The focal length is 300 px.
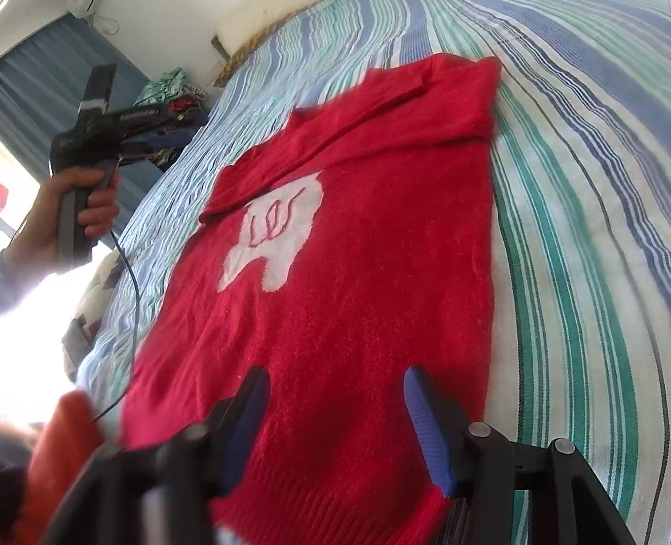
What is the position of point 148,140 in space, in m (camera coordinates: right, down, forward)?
(-0.183, -0.133, 0.235)

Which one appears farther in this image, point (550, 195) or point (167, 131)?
point (167, 131)

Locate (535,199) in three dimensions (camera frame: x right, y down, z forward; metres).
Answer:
(0.107, -0.041, 0.133)

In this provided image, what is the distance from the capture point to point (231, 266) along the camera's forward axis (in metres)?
0.267

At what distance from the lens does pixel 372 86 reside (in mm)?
321

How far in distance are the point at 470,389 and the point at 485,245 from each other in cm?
7.1

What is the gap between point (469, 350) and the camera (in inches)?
4.42

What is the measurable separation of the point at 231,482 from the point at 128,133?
0.279 metres

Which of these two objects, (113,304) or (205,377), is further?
(113,304)

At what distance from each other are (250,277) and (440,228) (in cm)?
14.8

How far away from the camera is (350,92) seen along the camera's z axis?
354 millimetres

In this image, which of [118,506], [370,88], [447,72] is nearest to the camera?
[118,506]

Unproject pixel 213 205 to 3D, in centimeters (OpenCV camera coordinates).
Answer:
(-15.7, -8.8, 36.3)

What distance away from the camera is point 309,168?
0.278 metres

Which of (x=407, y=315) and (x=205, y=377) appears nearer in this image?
(x=407, y=315)

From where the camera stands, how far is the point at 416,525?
0.079 meters

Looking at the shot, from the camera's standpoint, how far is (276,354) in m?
0.169

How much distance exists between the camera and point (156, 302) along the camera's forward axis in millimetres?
345

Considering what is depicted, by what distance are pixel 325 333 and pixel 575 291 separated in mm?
125

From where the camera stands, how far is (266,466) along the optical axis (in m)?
0.125

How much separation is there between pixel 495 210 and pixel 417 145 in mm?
90

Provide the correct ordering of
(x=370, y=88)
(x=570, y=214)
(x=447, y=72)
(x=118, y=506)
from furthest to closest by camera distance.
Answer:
(x=370, y=88), (x=447, y=72), (x=570, y=214), (x=118, y=506)

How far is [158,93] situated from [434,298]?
234.0 centimetres
